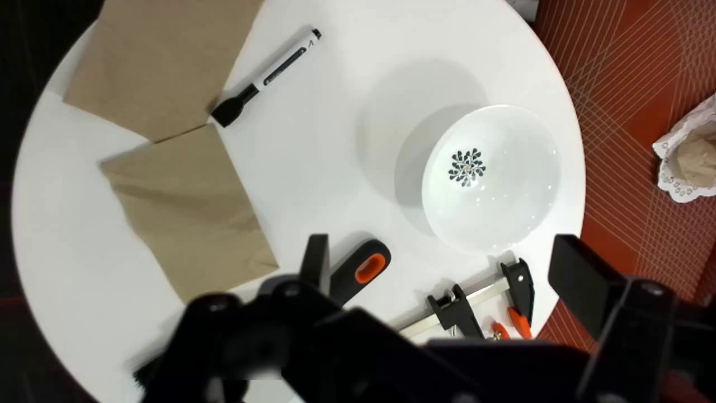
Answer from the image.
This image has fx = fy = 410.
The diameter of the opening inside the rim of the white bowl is 13.9 centimetres.
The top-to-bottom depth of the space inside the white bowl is 6.1 centimetres.
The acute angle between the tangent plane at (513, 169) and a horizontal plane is 59 degrees.
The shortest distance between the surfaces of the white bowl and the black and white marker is 13.4 centimetres.
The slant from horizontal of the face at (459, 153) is 2 degrees.
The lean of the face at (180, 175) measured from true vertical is 89 degrees.
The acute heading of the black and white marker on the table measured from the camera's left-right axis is 41 degrees.
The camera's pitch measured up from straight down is 23 degrees.
